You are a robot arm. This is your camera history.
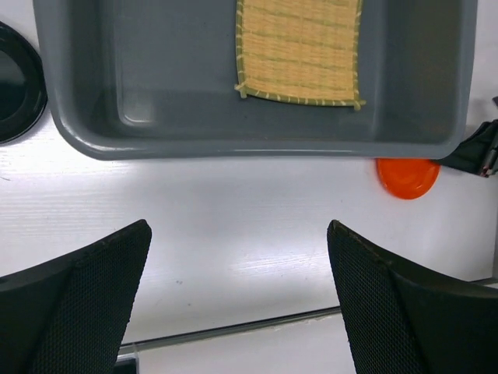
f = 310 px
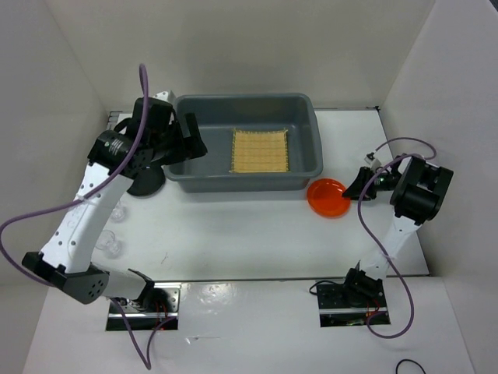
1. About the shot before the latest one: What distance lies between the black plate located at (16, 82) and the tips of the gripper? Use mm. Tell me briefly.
Estimated at 378 millimetres.
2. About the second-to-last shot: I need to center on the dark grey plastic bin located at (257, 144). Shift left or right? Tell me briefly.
Right, as far as I can tell.
